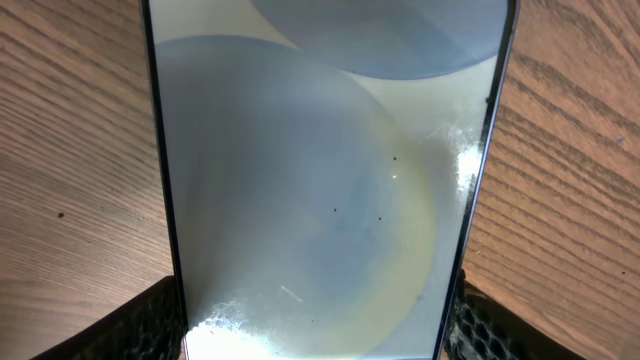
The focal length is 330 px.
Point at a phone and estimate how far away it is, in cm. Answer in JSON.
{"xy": [325, 96], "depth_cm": 7.0}
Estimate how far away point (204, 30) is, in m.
0.066
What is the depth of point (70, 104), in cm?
13.6
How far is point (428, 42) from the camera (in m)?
0.067
